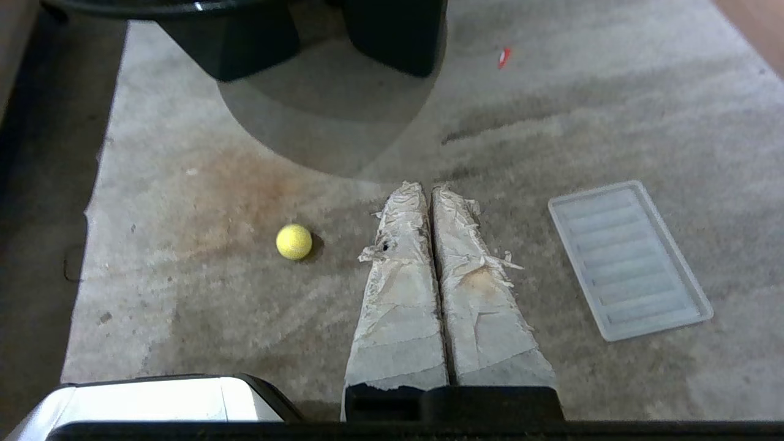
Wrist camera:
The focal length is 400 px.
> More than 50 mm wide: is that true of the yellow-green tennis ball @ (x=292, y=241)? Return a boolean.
true
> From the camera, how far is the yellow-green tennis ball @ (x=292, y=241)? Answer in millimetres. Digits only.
733
